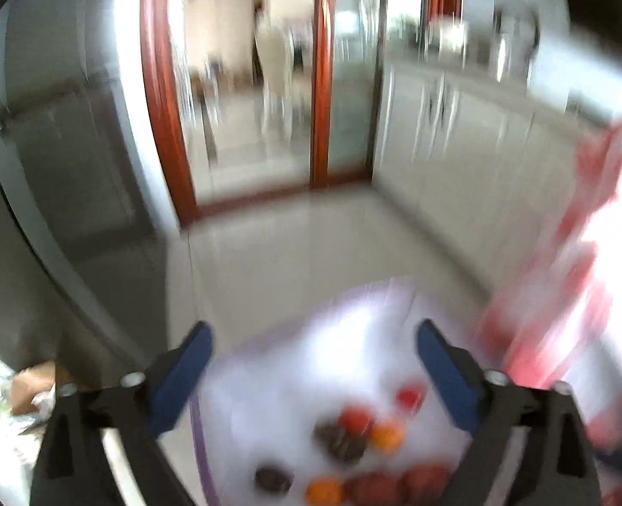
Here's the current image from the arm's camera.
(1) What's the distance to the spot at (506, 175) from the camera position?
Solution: About 0.623 meters.
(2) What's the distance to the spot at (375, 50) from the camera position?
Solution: About 1.045 meters.
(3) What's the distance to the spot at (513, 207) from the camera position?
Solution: About 0.631 meters.
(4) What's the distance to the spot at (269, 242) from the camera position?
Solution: About 1.132 meters.
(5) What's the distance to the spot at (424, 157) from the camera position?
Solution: About 0.957 meters.
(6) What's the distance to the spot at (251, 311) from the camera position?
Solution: About 0.878 meters.
